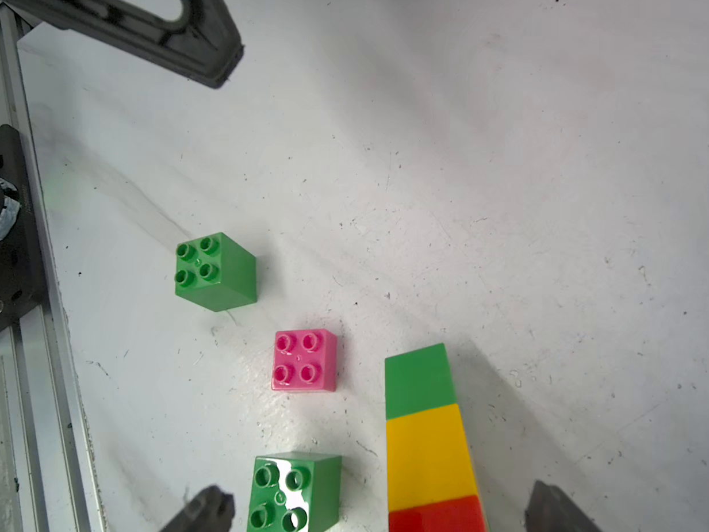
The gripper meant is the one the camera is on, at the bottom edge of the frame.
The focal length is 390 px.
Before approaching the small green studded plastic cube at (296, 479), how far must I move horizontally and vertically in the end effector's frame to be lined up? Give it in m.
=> To center the small green studded plastic cube at (296, 479) on the tool axis, the gripper moves 0.040 meters left and 0.066 meters down.
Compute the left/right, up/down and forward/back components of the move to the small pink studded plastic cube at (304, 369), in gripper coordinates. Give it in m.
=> The fingertips will meet the small pink studded plastic cube at (304, 369) after a gripper-frame move of 0.043 meters left, 0.043 meters down and 0.107 meters forward.
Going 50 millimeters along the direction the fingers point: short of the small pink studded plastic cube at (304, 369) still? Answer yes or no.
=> yes
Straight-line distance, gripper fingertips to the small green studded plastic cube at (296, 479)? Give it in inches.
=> 3.9 inches, roughly.
